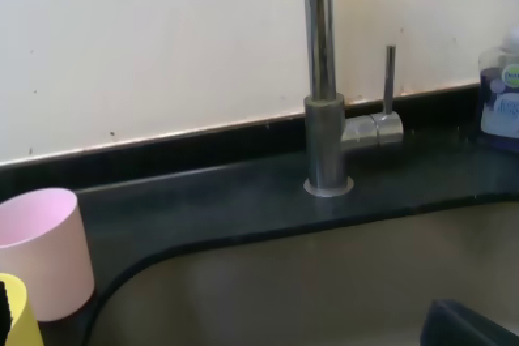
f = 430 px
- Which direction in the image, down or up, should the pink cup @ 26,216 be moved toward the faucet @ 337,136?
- Up.
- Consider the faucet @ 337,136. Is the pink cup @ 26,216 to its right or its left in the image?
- Left.
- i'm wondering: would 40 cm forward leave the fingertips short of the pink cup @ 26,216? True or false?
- False.
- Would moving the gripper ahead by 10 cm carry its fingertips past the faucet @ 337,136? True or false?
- False.
